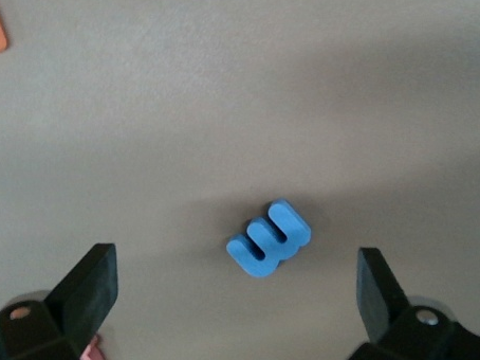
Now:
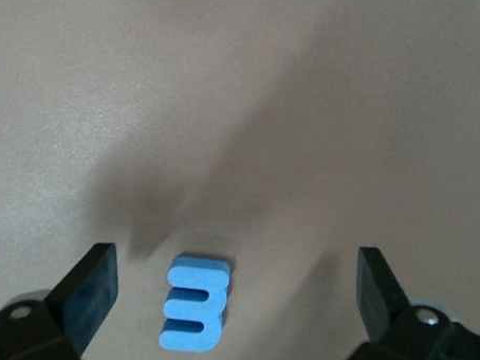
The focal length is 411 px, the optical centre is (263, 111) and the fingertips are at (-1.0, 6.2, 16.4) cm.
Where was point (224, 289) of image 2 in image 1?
[299, 245]
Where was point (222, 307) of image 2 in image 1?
[288, 256]
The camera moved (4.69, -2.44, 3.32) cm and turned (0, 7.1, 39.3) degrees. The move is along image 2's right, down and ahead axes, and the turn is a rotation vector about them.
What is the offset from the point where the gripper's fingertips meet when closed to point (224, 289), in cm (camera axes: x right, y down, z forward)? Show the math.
In image 1: (299, 245)
Lens distortion: small
Without the rotation = (299, 245) rotated by (0, -7.1, -39.3) degrees = (327, 207)
Shift in x = 327 - 224 = 103 px
Pixels from centre = 327 - 263 = 64 px
Depth = (focal length · move right - pixels from centre · move ahead) / shift = (411 · 4.69 - 64 · 3.32) / 103 = (1927.59 - 212.48) / 103 = 1715.11 / 103 = 16.7 cm
Right of the camera = (x - centre x) · depth / focal length = (224 - 263) · 16.7 / 411 = -1.6 cm
Down from the camera = (y - centre y) · depth / focal length = (289 - 111) · 16.7 / 411 = 7.2 cm
From the fingertips = (right, down, depth) - fingertips = (-1.6, 7.2, 16.7) - (-1.0, 6.2, 16.4) = (-0.6, 1.0, 0.3) cm
If I closed now, would that point be between the fingertips? maybe
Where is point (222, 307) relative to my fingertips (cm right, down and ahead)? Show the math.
In image 1: (288, 256)
Lens distortion: small
Without the rotation = (288, 256) rotated by (0, -7.1, -39.3) degrees = (326, 223)
Shift in x = 326 - 222 = 104 px
Pixels from centre = 326 - 263 = 63 px
Depth = (focal length · move right - pixels from centre · move ahead) / shift = (411 · 4.69 - 63 · 3.32) / 104 = (1927.59 - 209.16) / 104 = 1718.43 / 104 = 16.5 cm
Right of the camera = (x - centre x) · depth / focal length = (222 - 263) · 16.5 / 411 = -1.6 cm
Down from the camera = (y - centre y) · depth / focal length = (307 - 111) · 16.5 / 411 = 7.9 cm
From the fingertips = (right, down, depth) - fingertips = (-1.6, 7.9, 16.5) - (-1.0, 6.2, 16.4) = (-0.6, 1.7, 0.1) cm
If I closed now, would that point be between the fingertips? maybe
